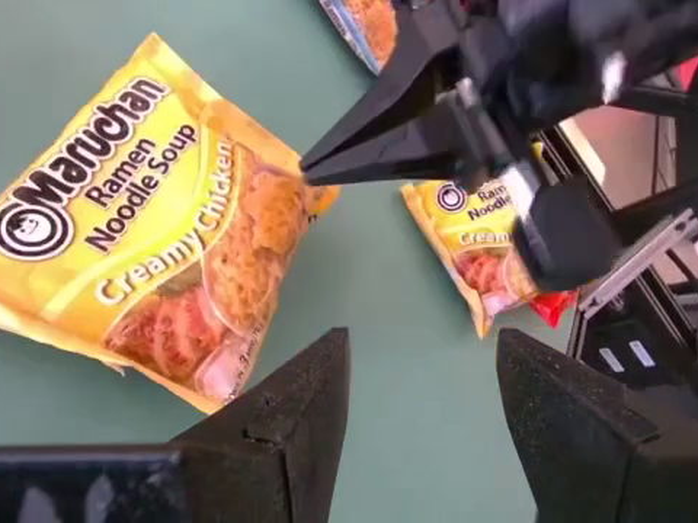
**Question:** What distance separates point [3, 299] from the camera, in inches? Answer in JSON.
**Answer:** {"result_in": 5.9}

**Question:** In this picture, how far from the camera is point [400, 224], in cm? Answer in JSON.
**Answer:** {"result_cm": 32.5}

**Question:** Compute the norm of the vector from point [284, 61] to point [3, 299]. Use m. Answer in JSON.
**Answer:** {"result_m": 0.220}

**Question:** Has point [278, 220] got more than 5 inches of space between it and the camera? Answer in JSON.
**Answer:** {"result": true}

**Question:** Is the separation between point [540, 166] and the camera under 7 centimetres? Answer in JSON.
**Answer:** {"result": false}

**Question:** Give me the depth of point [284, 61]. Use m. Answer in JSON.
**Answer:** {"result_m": 0.307}

